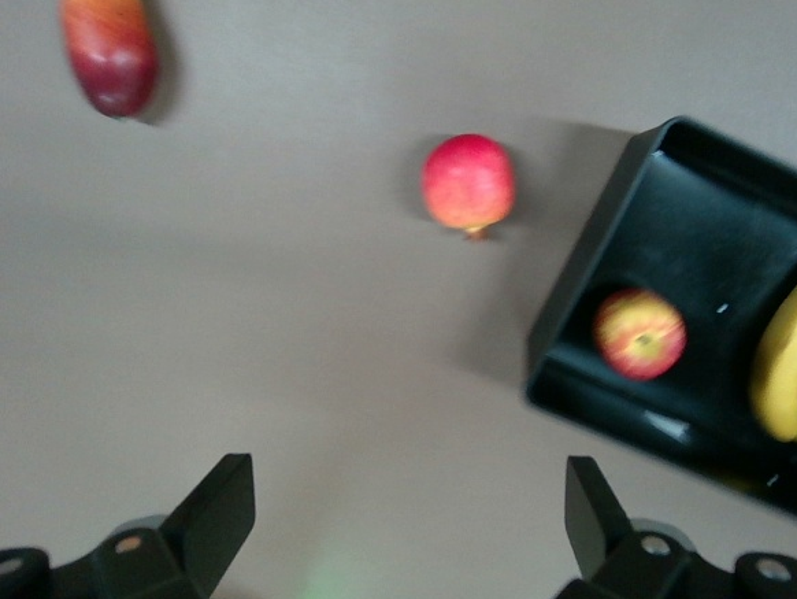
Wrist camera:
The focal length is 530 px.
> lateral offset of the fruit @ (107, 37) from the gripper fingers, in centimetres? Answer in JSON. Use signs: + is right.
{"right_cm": -25.4}
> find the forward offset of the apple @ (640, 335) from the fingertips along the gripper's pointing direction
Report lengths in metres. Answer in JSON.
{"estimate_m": 0.274}
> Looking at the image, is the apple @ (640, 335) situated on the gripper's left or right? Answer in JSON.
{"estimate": "right"}
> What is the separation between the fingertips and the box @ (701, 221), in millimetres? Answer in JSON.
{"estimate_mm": 409}
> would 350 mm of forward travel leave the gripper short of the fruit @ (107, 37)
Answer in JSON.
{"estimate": false}
